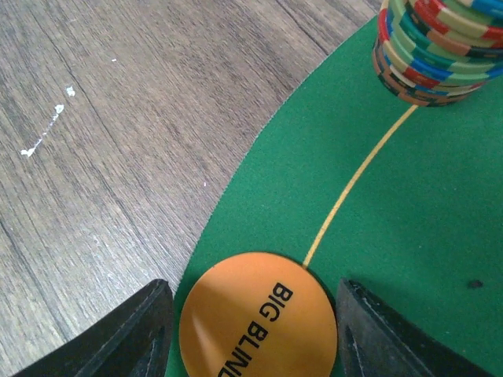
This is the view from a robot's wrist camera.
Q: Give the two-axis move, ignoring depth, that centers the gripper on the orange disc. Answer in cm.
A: right by 0.1 and down by 0.4
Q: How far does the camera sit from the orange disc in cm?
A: 9.5
